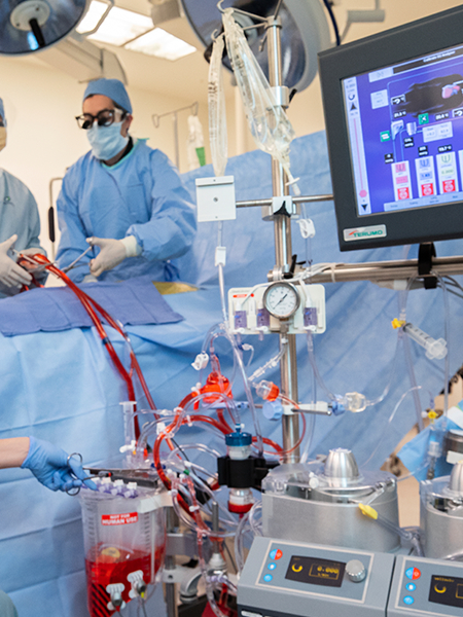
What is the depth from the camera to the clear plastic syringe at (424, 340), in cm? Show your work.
Edges: (403, 329), (447, 350)
Actual size across the line of sight ≈ 9.4 cm
Size in the image = √((447 − 403)² + (350 − 329)²) = 49 px
Focal length ≈ 680 px
Depth = focal length × actual size ÷ size in the image = 680 × 9.4 ÷ 49 = 130.4 cm
